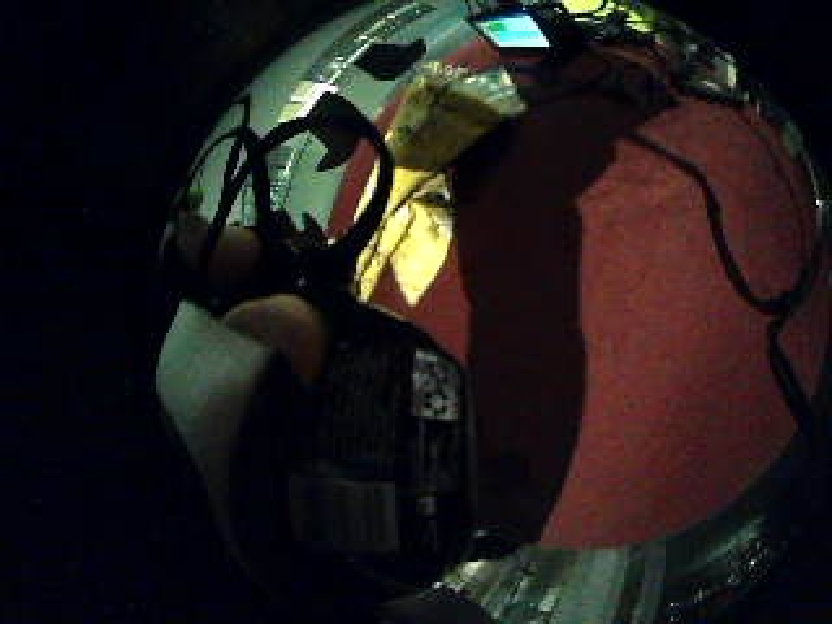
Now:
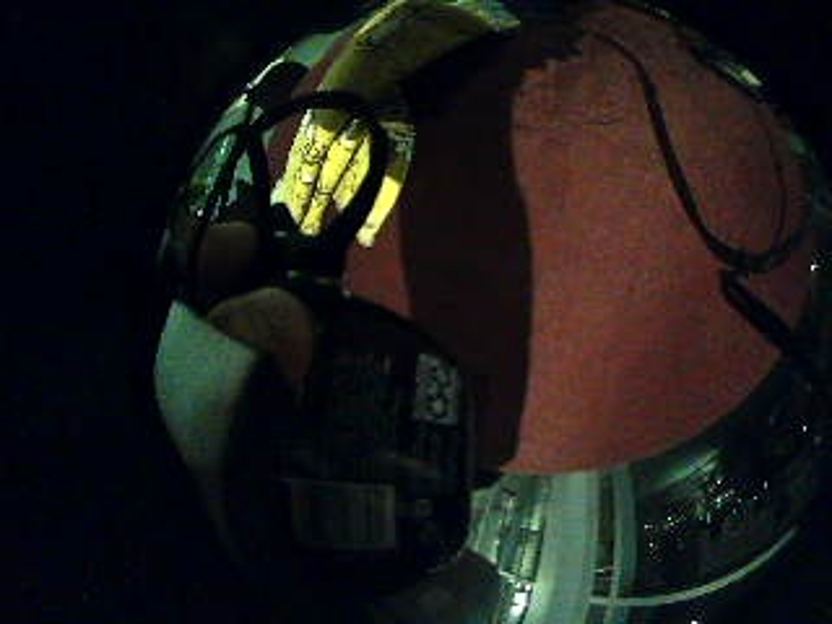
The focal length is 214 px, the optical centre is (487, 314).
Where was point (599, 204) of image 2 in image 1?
[602, 271]
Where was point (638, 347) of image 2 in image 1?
[653, 407]
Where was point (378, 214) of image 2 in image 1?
[424, 278]
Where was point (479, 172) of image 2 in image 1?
[504, 251]
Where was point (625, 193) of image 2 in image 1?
[625, 257]
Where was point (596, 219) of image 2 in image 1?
[601, 285]
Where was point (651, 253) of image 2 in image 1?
[656, 310]
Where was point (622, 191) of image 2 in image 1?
[622, 255]
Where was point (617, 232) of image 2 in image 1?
[621, 295]
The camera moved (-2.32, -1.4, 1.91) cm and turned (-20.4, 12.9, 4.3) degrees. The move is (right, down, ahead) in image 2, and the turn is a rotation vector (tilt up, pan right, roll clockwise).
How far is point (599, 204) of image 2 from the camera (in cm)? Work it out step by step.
Match in image 1: (602, 271)
Lens distortion: too large to triangulate
Depth ≈ 11.1 cm
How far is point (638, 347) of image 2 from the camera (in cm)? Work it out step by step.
Match in image 1: (653, 407)
Lens distortion: too large to triangulate
Depth ≈ 14.4 cm
